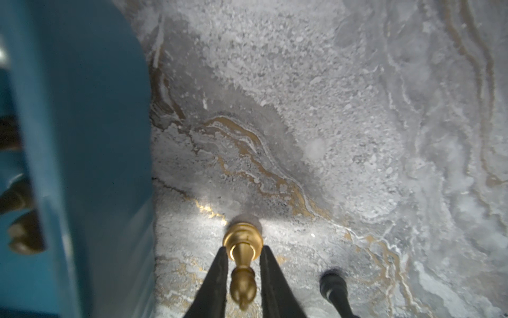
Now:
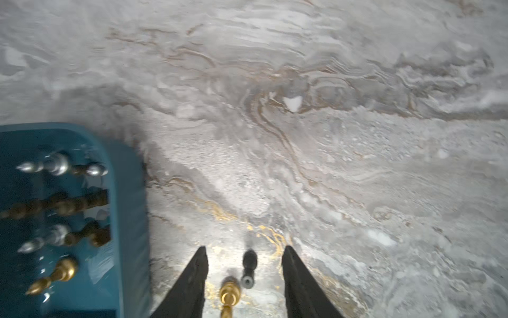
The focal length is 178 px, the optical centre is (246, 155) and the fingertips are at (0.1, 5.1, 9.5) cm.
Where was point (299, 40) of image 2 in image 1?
out of view
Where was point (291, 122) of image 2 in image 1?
out of view
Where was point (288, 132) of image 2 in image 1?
[499, 65]
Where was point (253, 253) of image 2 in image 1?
[338, 272]
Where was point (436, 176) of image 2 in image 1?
out of view
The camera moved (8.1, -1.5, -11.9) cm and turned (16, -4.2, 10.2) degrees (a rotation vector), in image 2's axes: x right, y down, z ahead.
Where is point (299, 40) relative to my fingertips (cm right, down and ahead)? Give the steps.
Match in image 1: out of view, so can't triangulate
Depth ≈ 21.3 cm
Right of the camera ≈ 6.4 cm
Down from the camera ≈ -12.9 cm
From the fingertips = (right, down, depth) − fingertips = (6.4, -12.9, 21.3) − (0.1, 5.1, 9.5) = (6.3, -18.0, 11.8) cm
Between the fingers? no
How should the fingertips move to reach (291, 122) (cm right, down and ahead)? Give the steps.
Match in image 1: out of view, so can't triangulate
Depth ≈ 21.3 cm
Right of the camera ≈ 5.5 cm
Down from the camera ≈ -3.7 cm
From the fingertips = (right, down, depth) − fingertips = (5.5, -3.7, 21.3) − (0.1, 5.1, 9.5) = (5.4, -8.8, 11.8) cm
Between the fingers? no
